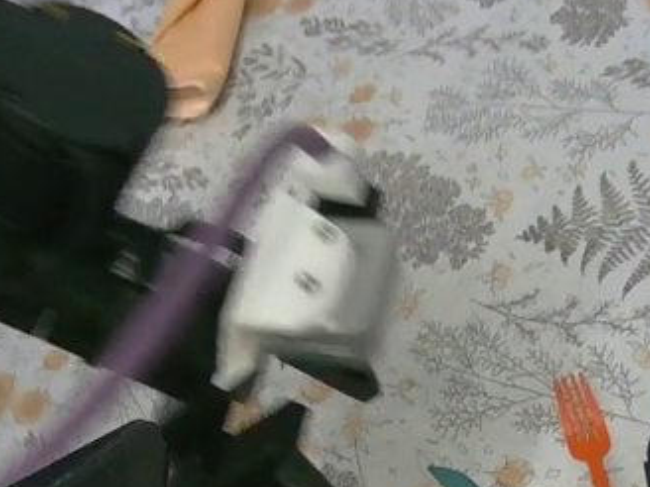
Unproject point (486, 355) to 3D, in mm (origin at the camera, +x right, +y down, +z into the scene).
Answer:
(97, 67, 505)

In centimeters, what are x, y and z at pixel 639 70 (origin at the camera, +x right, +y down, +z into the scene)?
(21.6, -11.9, 58.4)

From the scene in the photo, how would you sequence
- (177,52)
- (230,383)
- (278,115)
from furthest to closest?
(177,52) → (278,115) → (230,383)

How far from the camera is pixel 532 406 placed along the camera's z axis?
47.4 centimetres

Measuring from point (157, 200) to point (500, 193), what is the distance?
0.281 meters

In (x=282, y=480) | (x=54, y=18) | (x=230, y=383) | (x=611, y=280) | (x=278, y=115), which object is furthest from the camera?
(x=278, y=115)

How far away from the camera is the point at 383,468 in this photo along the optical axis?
490 millimetres

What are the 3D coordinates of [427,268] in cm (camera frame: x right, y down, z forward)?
(6.8, 1.7, 55.9)

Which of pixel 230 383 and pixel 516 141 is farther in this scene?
pixel 516 141

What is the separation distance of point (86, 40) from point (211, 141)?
44.6 centimetres

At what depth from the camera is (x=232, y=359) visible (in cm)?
29.4

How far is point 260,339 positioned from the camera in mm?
282

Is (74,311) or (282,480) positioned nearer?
(74,311)

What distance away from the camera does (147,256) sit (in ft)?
1.047

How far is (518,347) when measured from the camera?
0.499m

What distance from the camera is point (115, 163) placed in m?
0.265

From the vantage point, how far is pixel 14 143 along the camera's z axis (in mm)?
261

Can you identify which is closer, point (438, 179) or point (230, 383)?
point (230, 383)

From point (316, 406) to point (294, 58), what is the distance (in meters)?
0.325

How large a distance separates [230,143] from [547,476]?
38.2 centimetres

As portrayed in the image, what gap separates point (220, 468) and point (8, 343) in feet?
1.304

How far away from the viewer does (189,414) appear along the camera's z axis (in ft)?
1.095

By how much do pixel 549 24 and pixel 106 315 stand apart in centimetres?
45.2
